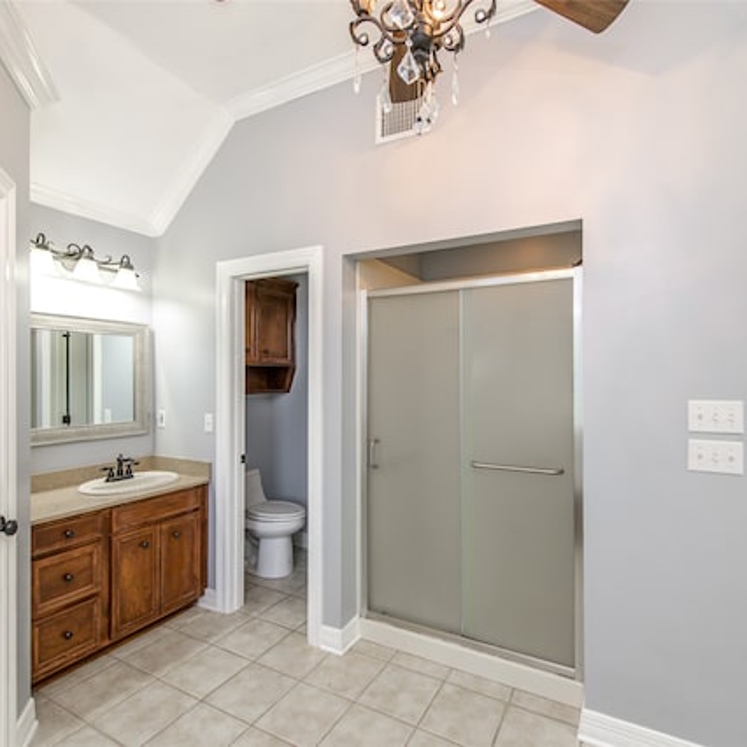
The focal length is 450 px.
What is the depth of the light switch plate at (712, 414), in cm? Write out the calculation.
Opposite edges: (687, 416), (744, 417)
Real size ~ 20.9 cm
Size in pixels = sqrt((744 - 687)**2 + (417 - 416)**2) = 57 px
Distance = focal length * real size / size in pixels = 450 * 20.9 / 57 = 165.0 cm
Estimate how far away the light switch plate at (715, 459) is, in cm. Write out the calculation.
Opposite edges: (687, 455), (744, 458)
Real size ~ 20.9 cm
Size in pixels = sqrt((744 - 687)**2 + (458 - 455)**2) = 57 px
Distance = focal length * real size / size in pixels = 450 * 20.9 / 57 = 165.0 cm
